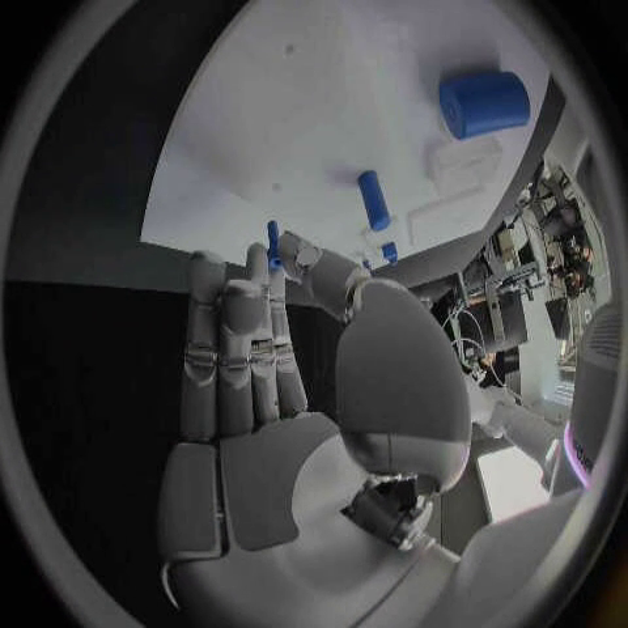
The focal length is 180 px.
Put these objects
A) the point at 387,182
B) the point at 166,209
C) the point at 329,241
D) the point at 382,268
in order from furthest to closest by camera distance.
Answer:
the point at 382,268 → the point at 329,241 → the point at 387,182 → the point at 166,209

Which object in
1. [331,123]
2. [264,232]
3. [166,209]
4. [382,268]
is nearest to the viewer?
[331,123]

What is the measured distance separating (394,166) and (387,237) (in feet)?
0.42

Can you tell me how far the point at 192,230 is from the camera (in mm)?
148

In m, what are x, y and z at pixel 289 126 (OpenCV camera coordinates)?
(-0.012, -0.093, 0.085)

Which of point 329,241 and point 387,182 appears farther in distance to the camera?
point 329,241

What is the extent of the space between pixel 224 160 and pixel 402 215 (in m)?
0.20

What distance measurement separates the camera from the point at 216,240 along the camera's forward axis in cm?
17.5

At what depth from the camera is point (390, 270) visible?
0.42 meters

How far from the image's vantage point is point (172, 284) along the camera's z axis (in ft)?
0.81

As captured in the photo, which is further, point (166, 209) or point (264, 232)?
point (264, 232)

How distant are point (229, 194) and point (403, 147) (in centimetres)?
14.6

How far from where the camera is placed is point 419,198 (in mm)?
164

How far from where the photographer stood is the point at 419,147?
0.10m

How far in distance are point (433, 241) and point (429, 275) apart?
0.35 meters

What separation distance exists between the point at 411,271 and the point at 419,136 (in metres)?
0.43

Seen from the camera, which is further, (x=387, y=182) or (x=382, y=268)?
(x=382, y=268)

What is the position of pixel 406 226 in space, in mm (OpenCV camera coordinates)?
(141, -100, 221)

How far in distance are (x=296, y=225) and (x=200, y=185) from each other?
10.7cm

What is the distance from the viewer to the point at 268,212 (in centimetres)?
15.7

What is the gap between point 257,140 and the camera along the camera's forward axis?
9.0 cm

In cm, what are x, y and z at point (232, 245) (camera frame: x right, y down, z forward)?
(-9.2, -6.5, 19.3)

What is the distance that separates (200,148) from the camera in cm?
8.1
